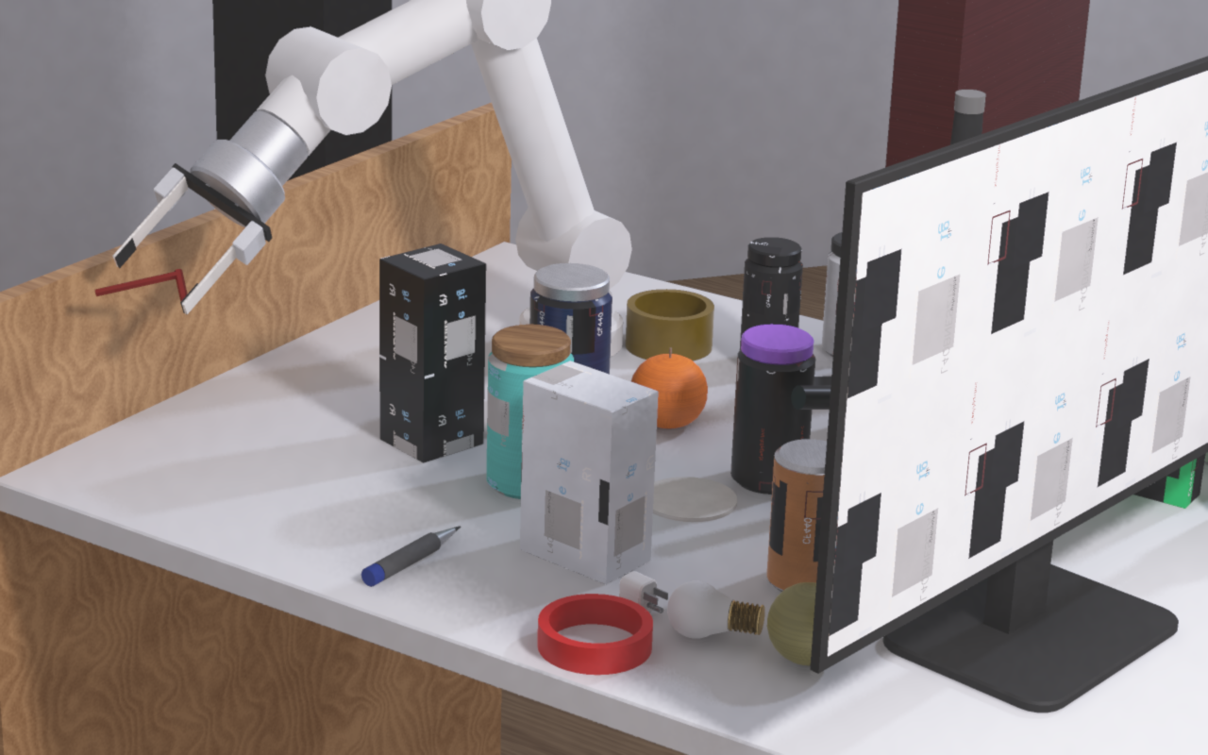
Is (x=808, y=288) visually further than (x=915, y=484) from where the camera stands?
Yes

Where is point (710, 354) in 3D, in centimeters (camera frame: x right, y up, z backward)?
(11.2, 2.4, -259.4)

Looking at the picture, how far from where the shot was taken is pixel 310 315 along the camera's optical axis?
260.7cm

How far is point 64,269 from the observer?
2.290m

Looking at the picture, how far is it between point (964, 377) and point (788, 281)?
2.260ft

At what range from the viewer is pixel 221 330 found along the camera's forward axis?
248.5 centimetres

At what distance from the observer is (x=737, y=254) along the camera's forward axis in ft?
17.841

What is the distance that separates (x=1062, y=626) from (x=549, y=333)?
0.534m

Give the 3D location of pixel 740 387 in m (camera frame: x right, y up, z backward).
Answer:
(0.125, -0.009, -2.253)

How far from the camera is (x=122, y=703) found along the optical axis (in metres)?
2.489

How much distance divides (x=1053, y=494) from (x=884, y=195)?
1.364ft

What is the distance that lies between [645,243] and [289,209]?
2847mm

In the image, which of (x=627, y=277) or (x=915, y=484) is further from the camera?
(x=627, y=277)

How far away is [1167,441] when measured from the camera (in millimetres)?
2117

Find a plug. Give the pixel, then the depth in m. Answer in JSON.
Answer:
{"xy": [642, 591], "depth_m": 2.038}

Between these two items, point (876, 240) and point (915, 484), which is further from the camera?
point (915, 484)

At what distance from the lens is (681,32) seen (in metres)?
5.189

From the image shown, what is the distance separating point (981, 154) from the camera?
1.757 m
